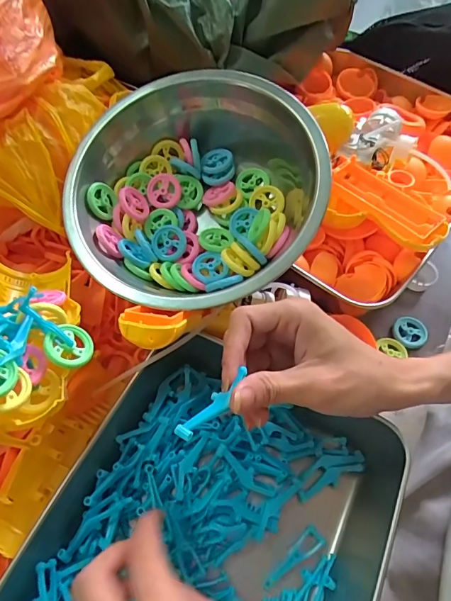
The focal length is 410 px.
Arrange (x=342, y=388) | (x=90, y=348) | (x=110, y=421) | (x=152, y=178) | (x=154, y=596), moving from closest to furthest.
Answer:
(x=154, y=596), (x=342, y=388), (x=90, y=348), (x=110, y=421), (x=152, y=178)

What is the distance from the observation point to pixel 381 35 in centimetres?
46.1

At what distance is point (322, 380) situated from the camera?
235 millimetres

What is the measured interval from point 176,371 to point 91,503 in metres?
0.11

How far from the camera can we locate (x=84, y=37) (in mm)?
418

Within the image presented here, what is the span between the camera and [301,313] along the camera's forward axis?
25.1 centimetres

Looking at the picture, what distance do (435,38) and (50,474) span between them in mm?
557

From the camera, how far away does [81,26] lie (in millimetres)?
405

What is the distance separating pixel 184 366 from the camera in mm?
337

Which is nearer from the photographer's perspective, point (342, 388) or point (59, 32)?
point (342, 388)

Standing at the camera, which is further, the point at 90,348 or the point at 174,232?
the point at 174,232

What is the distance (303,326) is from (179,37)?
0.30 metres

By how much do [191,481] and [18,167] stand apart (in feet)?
0.89

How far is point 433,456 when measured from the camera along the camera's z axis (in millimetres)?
395

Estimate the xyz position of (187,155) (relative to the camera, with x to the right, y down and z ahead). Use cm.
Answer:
(-3.3, -12.5, 35.5)

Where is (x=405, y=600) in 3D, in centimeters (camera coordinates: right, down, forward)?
(15.2, 25.2, 34.4)

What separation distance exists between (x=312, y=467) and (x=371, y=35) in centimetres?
46.8

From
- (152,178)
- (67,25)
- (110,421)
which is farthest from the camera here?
(67,25)

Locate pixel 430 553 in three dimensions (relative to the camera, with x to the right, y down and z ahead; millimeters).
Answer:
(176, 217, 352)

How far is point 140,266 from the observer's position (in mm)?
323

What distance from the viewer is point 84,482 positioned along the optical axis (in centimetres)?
29.5

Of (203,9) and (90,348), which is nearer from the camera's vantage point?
(90,348)
